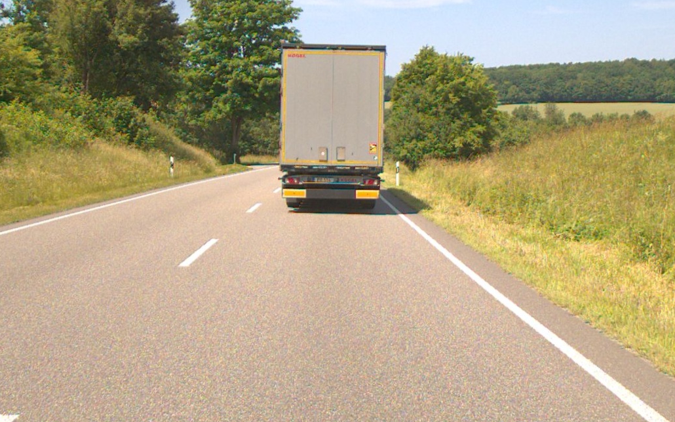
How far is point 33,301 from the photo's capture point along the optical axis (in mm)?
10602

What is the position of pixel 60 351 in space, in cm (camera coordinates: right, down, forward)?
(-209, 101, 806)

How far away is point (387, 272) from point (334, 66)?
1178cm

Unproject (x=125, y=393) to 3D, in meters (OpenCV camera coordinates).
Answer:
(-1.34, 1.10, 6.78)

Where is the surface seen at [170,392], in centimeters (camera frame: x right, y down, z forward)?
(-107, 110, 685)

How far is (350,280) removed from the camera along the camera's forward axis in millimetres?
12739

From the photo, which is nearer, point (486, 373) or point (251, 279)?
point (486, 373)

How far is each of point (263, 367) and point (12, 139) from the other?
115ft

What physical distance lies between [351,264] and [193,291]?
3.54 meters

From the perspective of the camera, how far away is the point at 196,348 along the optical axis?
817 cm

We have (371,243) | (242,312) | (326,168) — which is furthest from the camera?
(326,168)

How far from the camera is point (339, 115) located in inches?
977

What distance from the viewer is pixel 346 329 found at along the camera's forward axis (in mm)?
9187

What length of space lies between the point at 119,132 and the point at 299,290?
172ft

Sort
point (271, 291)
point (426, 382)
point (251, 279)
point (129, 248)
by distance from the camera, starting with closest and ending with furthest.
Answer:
point (426, 382) < point (271, 291) < point (251, 279) < point (129, 248)

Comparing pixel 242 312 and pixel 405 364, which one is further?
pixel 242 312

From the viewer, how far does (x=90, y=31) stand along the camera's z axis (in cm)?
6504

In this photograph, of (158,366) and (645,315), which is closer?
(158,366)

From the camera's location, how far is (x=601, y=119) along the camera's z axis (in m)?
38.4

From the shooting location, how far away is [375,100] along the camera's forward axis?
24.8 meters

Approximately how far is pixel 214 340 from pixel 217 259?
6.29m

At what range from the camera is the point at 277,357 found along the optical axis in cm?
796

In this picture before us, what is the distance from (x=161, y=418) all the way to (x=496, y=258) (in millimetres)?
9706
